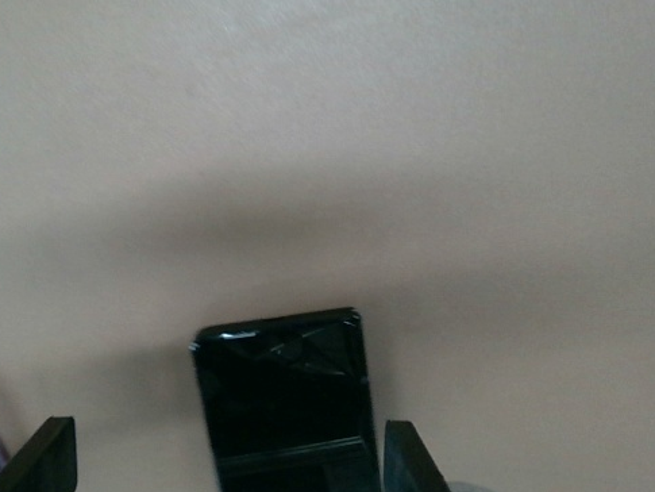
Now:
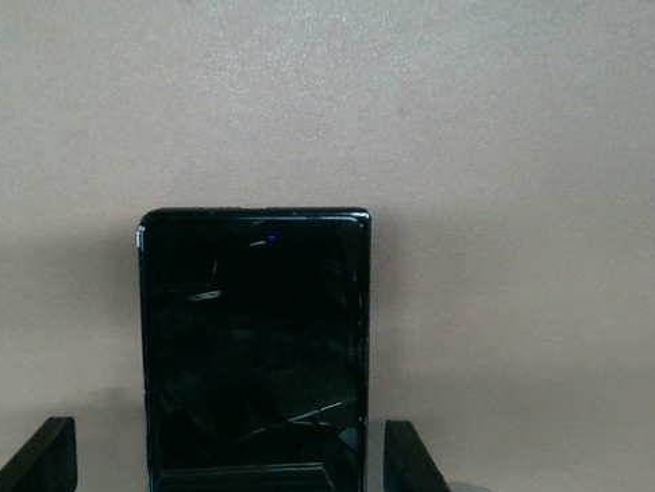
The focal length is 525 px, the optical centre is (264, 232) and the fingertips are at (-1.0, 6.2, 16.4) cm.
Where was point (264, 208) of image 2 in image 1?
[280, 321]
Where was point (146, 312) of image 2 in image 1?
[206, 401]
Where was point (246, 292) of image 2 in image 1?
[276, 382]
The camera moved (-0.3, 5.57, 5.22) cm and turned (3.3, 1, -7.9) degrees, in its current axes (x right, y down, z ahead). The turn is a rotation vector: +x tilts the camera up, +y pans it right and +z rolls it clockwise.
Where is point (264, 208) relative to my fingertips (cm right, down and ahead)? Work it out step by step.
Same point in image 1: (280, 321)
Lens distortion: small
With the camera's turn undone = (280, 321) rotated by (-3.3, -1, 7.9) degrees = (256, 353)
Disparity in y = 353 - 208 = 145 px
Pixels from centre = 353 - 232 = 121 px
Depth = (focal length * move down - pixels from centre * move ahead) / disparity = (525 * 5.57 - 121 * 5.22) / 145 = (2924.25 - 631.62) / 145 = 2292.63 / 145 = 15.8 cm
Right of the camera = (x - centre x) * depth / focal length = (264 - 264) * 15.8 / 525 = 0.0 cm
Down from the camera = (y - centre y) * depth / focal length = (208 - 232) * 15.8 / 525 = -0.7 cm
Offset = (right, down, depth) - fingertips = (0.0, -0.7, 15.8) - (-1.0, 6.2, 16.4) = (1.0, -6.9, -0.6) cm
Between the fingers? no
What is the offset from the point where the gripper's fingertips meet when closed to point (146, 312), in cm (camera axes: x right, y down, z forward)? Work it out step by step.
Same point in image 1: (206, 401)
Lens distortion: small
With the camera's turn undone = (206, 401) rotated by (-3.3, -1, 7.9) degrees = (170, 425)
Disparity in y = 425 - 312 = 113 px
Pixels from centre = 425 - 232 = 193 px
Depth = (focal length * move down - pixels from centre * move ahead) / disparity = (525 * 5.57 - 193 * 5.22) / 113 = (2924.25 - 1007.46) / 113 = 1916.79 / 113 = 17.0 cm
Right of the camera = (x - centre x) * depth / focal length = (146 - 264) * 17.0 / 525 = -3.8 cm
Down from the camera = (y - centre y) * depth / focal length = (312 - 232) * 17.0 / 525 = 2.6 cm
Offset = (right, down, depth) - fingertips = (-3.8, 2.6, 17.0) - (-1.0, 6.2, 16.4) = (-2.8, -3.6, 0.6) cm
Between the fingers? no
